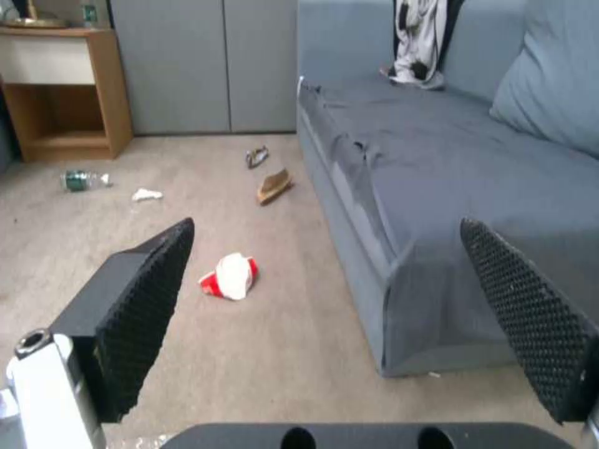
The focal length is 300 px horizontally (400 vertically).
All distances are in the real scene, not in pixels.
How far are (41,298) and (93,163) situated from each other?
2.739ft

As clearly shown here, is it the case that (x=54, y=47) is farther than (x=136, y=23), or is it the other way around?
(x=136, y=23)

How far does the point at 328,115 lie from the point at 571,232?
2.139ft

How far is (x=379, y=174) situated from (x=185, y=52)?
1440 mm

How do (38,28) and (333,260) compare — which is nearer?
(333,260)

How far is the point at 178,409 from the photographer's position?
1.829ft

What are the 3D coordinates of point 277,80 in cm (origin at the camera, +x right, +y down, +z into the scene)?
(-13.6, -62.7, 179.0)

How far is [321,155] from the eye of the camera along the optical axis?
104.6cm

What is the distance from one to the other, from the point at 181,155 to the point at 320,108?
0.871m

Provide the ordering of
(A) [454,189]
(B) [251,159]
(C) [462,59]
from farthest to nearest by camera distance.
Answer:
(B) [251,159] → (C) [462,59] → (A) [454,189]

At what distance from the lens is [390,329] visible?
0.518 meters

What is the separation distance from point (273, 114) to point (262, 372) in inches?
56.29

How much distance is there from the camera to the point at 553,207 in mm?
552

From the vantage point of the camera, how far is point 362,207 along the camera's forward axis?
657 millimetres

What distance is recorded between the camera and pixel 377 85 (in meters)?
1.363

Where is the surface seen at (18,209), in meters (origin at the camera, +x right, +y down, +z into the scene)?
(-1.057, -0.037, 1.135)

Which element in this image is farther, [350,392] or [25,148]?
[25,148]

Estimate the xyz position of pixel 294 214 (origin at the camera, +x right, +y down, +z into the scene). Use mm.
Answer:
(-22, -26, 1168)

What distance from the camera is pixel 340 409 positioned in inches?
23.57

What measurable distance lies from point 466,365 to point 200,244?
2.588ft

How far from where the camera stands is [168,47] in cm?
163.7

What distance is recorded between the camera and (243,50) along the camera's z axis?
66.89 inches

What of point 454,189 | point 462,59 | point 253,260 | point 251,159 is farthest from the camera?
point 251,159
